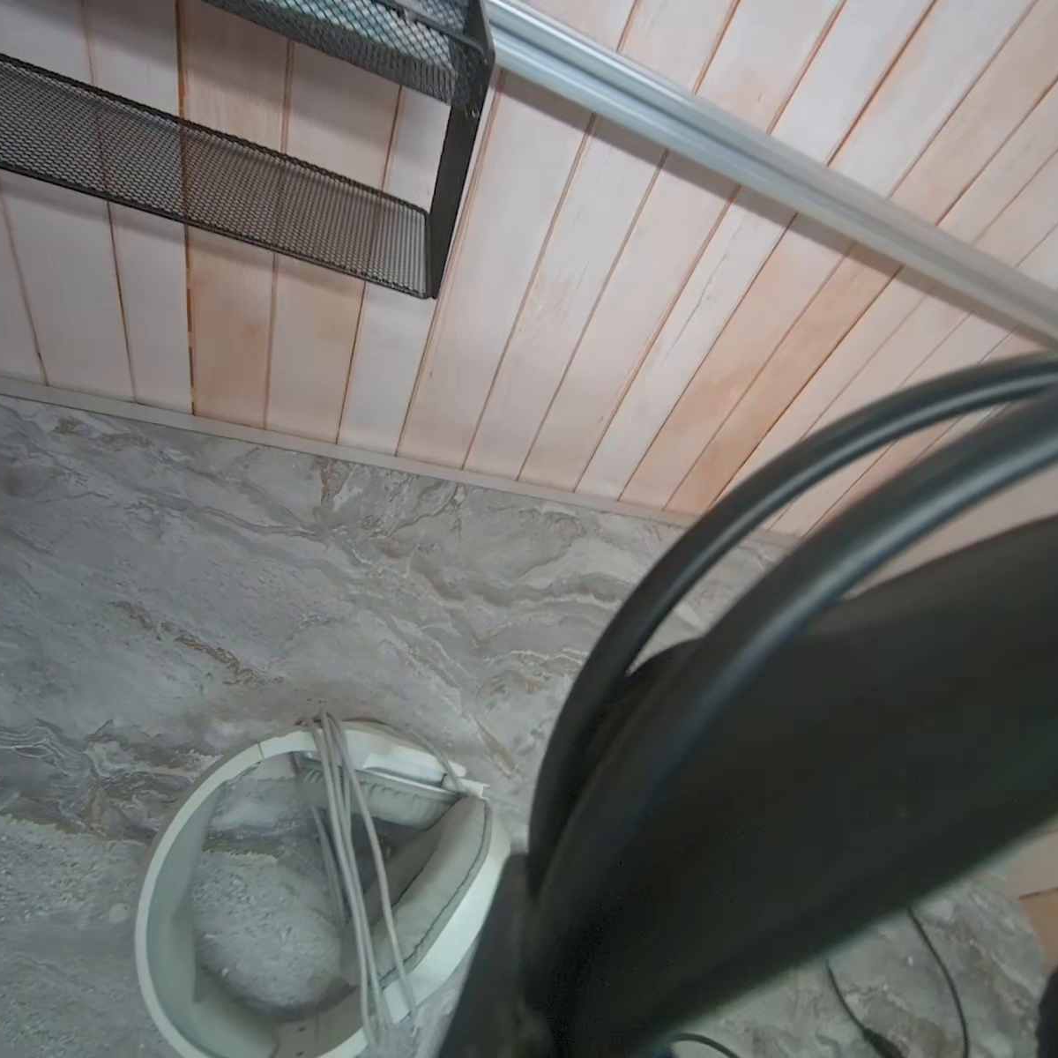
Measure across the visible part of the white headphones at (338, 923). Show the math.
Actual size ≈ 17.0 cm
Edge pixels: (177, 810), (433, 990)
Size in the image = √((433 − 177)² + (990 − 810)²) = 313 px
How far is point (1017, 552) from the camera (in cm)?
7.1
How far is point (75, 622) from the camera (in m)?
0.432
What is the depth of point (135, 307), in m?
0.511
